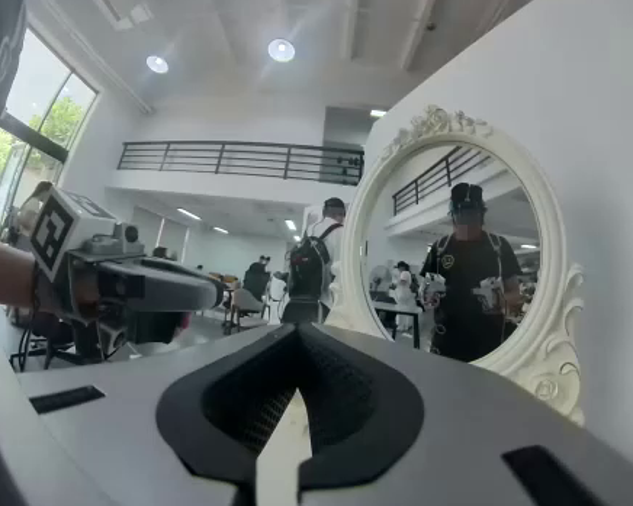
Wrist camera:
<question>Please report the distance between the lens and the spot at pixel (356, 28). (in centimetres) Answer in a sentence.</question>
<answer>The range from the camera to the spot at pixel (356, 28) is 293.5cm.</answer>
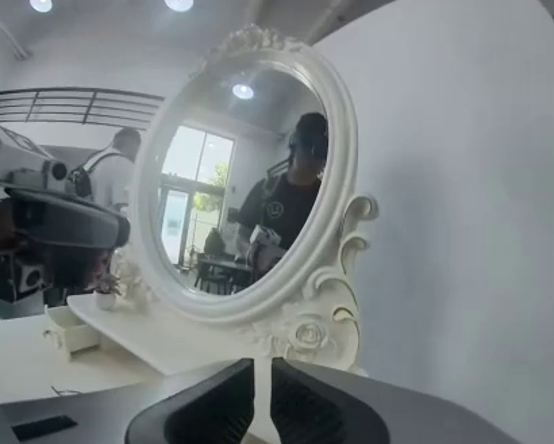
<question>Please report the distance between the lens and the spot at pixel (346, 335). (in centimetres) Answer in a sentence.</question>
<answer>The range from the camera to the spot at pixel (346, 335) is 27.7cm.</answer>
